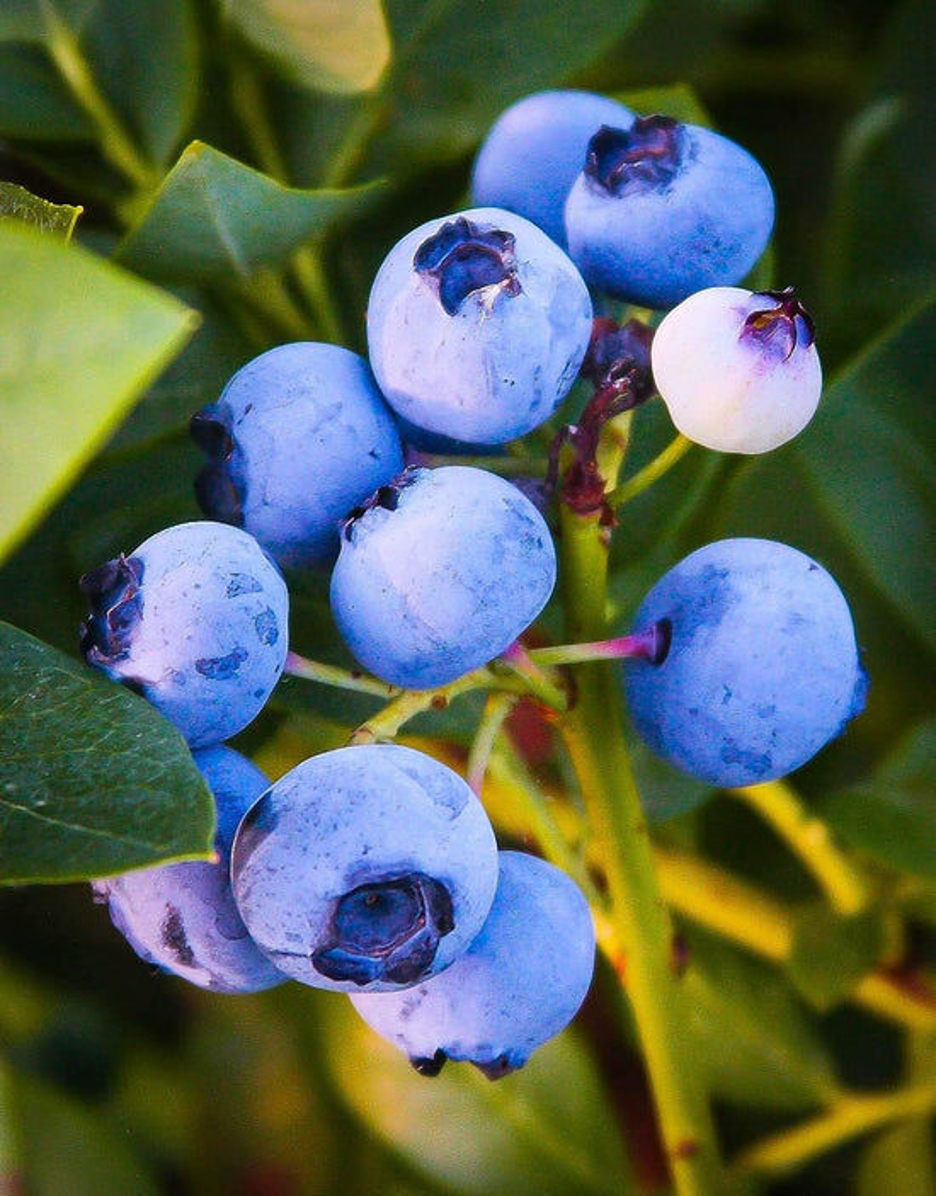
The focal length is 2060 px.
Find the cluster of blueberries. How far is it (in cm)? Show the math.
Position in the image: (470, 580)
Endpoints: (259, 989), (674, 125)
Size in the image = sqrt((674 - 259)^2 + (989 - 125)^2) = 958 px
Physical size ≈ 6.0 cm
Depth = focal length * physical size / size in the image = 2060 * 6.0 / 958 = 12.9 cm
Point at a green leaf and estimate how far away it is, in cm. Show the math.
Position in the image: (227, 220)
Endpoints: (125, 240), (373, 196)
Size in the image = sqrt((373 - 125)^2 + (240 - 196)^2) = 252 px
Physical size ≈ 1.9 cm
Depth = focal length * physical size / size in the image = 2060 * 1.9 / 252 = 15.5 cm
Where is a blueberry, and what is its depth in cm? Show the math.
Position in the image: (365, 870)
Endpoints: (239, 907), (490, 829)
Size in the image = sqrt((490 - 239)^2 + (907 - 829)^2) = 263 px
Physical size ≈ 1.5 cm
Depth = focal length * physical size / size in the image = 2060 * 1.5 / 263 = 11.7 cm
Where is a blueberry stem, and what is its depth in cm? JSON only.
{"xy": [608, 649], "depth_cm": 13.7}
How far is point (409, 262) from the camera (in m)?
0.130
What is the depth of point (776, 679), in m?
0.134
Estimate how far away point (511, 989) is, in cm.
12.7
